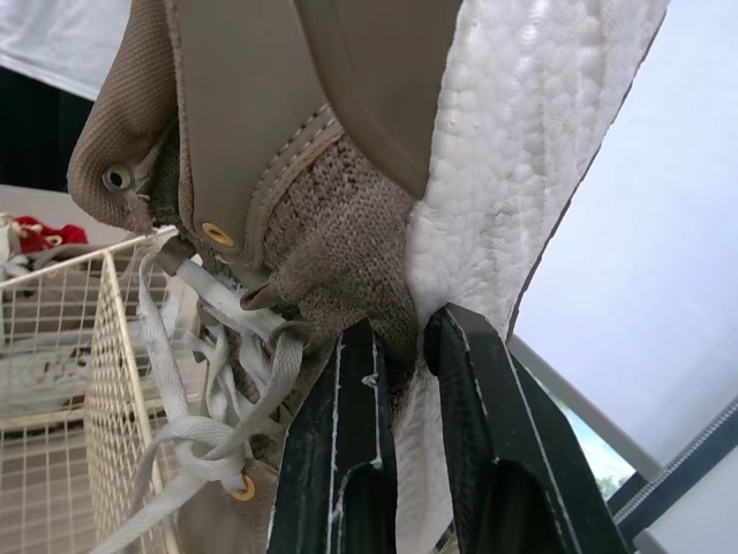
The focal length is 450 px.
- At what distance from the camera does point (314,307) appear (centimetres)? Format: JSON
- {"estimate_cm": 9.0}
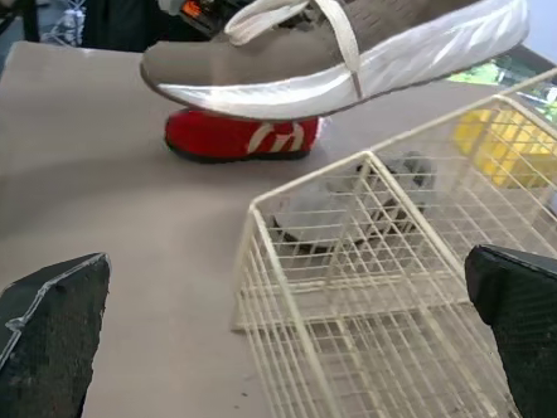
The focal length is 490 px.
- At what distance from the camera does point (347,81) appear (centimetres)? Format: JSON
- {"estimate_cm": 30.8}
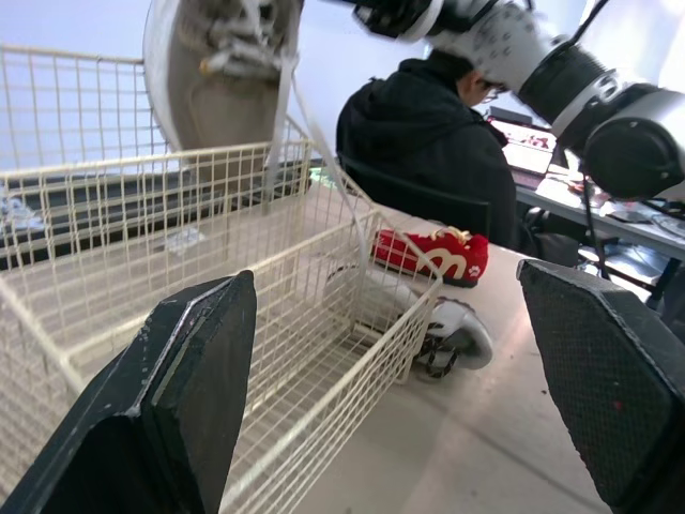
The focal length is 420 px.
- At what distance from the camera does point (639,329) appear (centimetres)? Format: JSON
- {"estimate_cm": 6.5}
